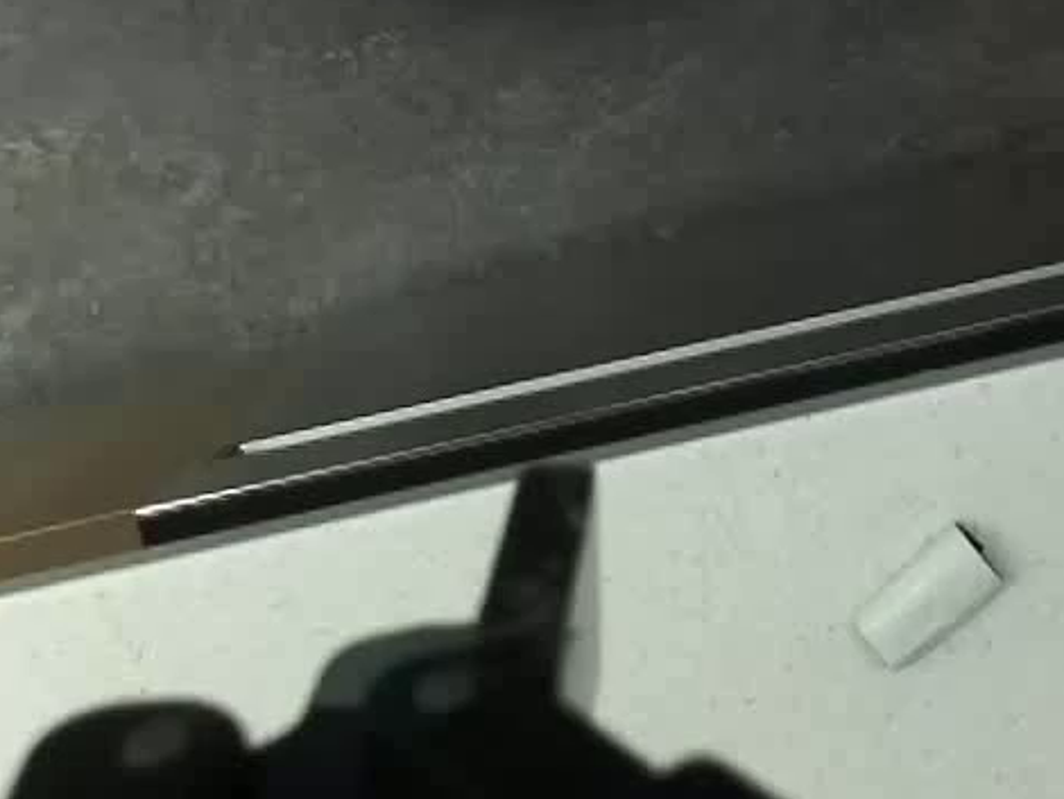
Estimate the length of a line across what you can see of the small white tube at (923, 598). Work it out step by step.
True size ≈ 5.3 cm
Opposite edges: (870, 644), (981, 550)
Size in pixels = √((981 - 870)² + (644 - 550)²) = 145 px
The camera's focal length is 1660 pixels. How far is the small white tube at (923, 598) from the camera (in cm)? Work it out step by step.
Depth = focal length · true size / size in pixels = 1660 · 5.3 / 145 = 60.7 cm
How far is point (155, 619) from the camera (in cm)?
60.7
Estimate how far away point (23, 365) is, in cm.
155.1
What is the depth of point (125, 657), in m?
0.608
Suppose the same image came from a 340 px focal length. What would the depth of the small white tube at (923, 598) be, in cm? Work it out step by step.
Depth = focal length · true size / size in pixels = 340 · 5.3 / 145 = 12.4 cm
